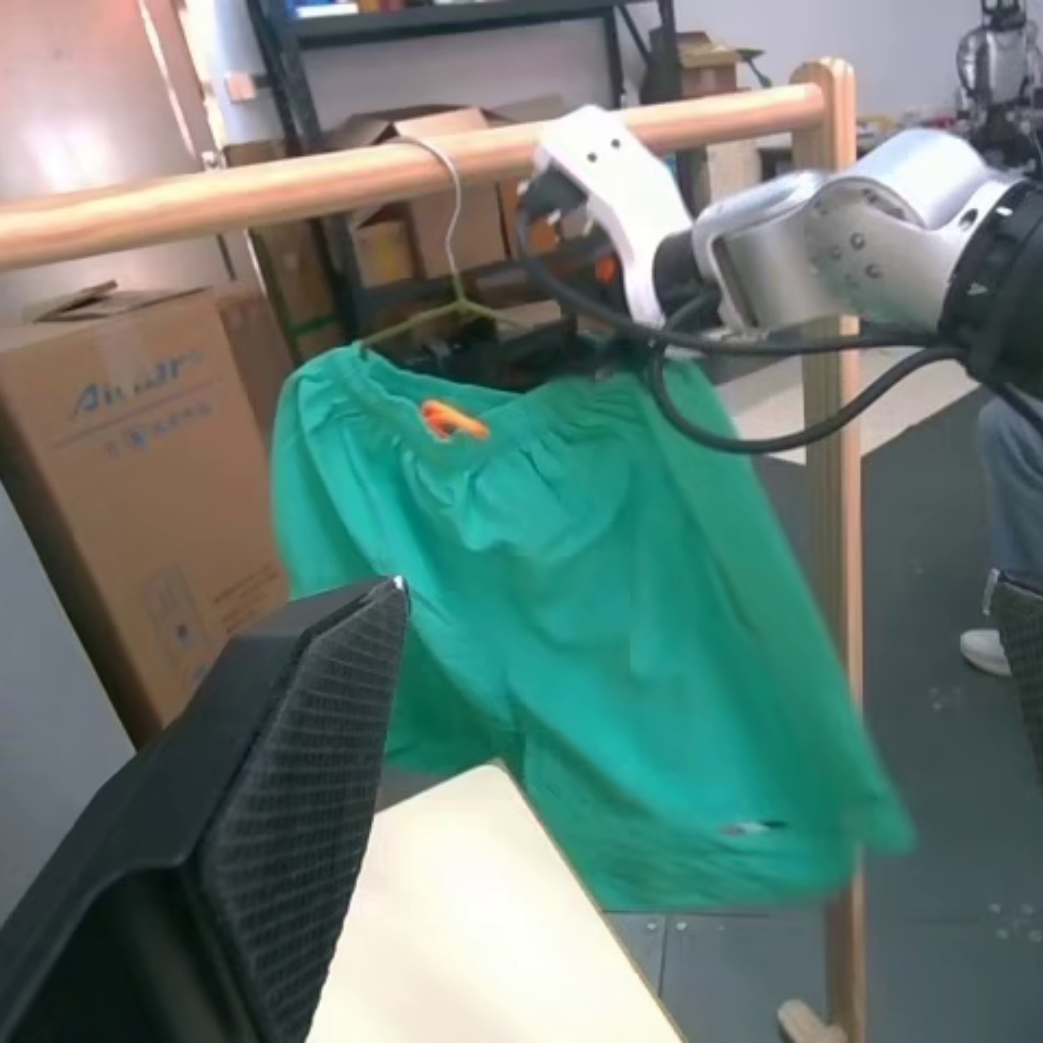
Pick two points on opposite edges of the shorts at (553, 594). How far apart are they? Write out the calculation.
Real size ~ 32.8 cm
Edges: (457, 383), (696, 907)
Size in pixels = sqrt((696 - 457)**2 + (907 - 383)**2) = 576 px
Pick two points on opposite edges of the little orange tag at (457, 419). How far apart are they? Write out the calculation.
Real size ~ 3.2 cm
Edges: (424, 418), (482, 421)
Size in pixels = sqrt((482 - 424)**2 + (421 - 418)**2) = 58 px
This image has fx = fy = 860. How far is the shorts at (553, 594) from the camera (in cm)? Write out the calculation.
Distance from the camera = focal length * real size / size in pixels = 860 * 32.8 / 576 = 49.0 cm
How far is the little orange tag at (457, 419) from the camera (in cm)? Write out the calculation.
Distance from the camera = focal length * real size / size in pixels = 860 * 3.2 / 58 = 47.4 cm
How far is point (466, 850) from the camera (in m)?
0.410
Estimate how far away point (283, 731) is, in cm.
6.8
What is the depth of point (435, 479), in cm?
47.6
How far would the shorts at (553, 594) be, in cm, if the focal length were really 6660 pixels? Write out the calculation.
Distance from the camera = focal length * real size / size in pixels = 6660 * 32.8 / 576 = 379.2 cm
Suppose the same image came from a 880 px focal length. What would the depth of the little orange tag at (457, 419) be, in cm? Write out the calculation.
Distance from the camera = focal length * real size / size in pixels = 880 * 3.2 / 58 = 48.6 cm
